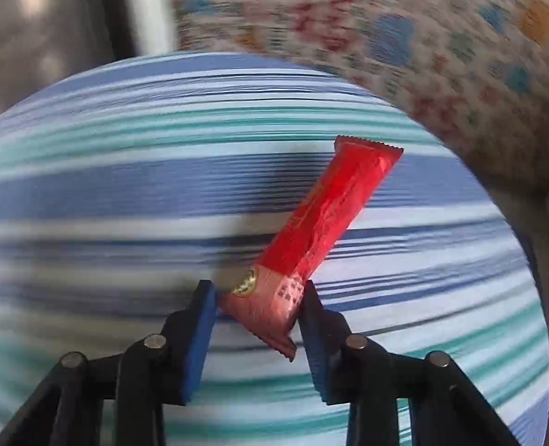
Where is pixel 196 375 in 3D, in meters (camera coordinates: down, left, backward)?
(0.047, 0.023, -0.076)

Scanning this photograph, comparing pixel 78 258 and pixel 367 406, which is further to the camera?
pixel 78 258

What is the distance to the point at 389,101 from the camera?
469mm

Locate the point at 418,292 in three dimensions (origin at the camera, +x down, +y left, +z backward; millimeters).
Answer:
(35, -72, -126)

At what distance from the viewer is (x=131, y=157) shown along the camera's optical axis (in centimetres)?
16.5

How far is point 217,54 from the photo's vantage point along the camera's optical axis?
10.87 inches

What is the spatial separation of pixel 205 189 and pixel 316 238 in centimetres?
7.5

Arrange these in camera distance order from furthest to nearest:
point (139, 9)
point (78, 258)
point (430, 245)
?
point (139, 9)
point (430, 245)
point (78, 258)

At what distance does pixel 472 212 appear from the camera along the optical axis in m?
0.162

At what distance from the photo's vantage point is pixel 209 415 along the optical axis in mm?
87

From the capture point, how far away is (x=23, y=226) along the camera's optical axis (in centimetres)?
12.5

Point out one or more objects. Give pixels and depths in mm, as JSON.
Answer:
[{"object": "table", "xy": [98, 193], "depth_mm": 145}, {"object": "red snack wrapper", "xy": [324, 226], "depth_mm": 111}]

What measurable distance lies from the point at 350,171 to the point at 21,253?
18.2 cm

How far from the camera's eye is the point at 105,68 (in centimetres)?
25.7

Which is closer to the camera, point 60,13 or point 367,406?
point 367,406

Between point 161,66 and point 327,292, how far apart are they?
0.276m

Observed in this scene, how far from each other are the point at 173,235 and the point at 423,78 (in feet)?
1.634

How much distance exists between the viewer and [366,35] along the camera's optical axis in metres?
0.383
